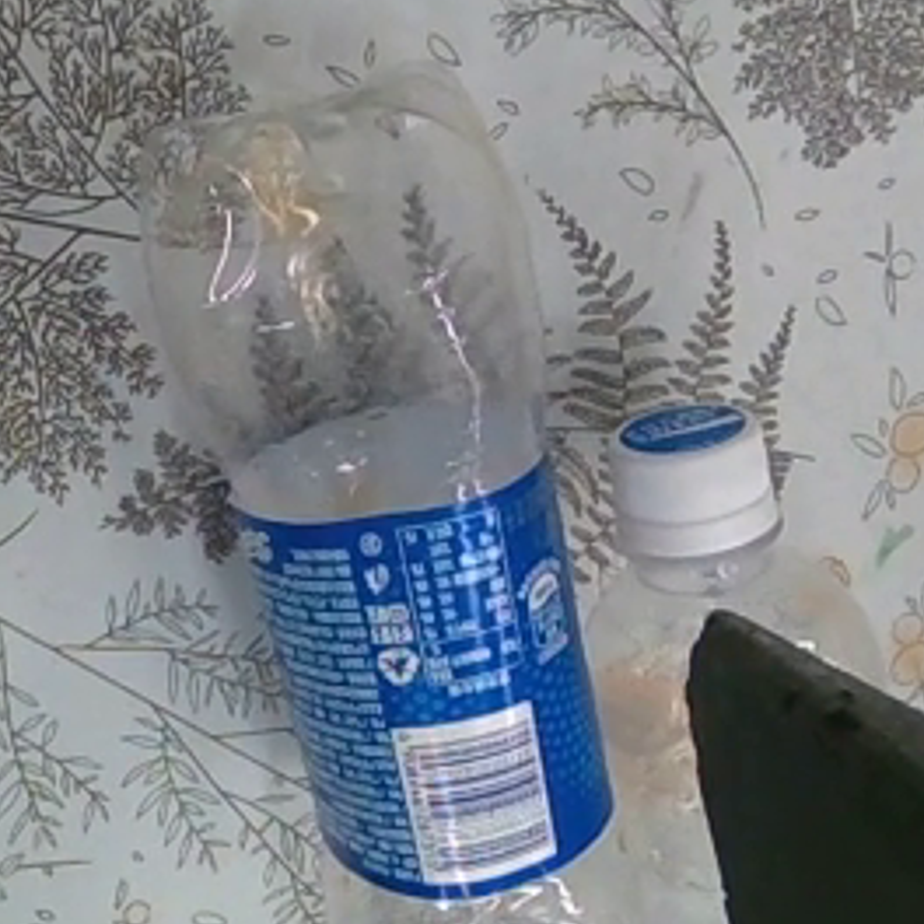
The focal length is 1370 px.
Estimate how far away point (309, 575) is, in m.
0.232
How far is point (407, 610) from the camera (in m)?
0.228
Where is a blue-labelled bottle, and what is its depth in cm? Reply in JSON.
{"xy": [337, 239], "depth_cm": 26.5}
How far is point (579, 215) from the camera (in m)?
0.282
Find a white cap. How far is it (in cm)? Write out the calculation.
Position in the image: (694, 491)
Opposite edges: (612, 488), (769, 474)
Apparent span = √((769 − 612)² + (488 − 474)²) = 158 px
True span ≈ 2.9 cm
Depth = focal length × true span / apparent span = 1370 × 2.9 / 158 = 25.1 cm
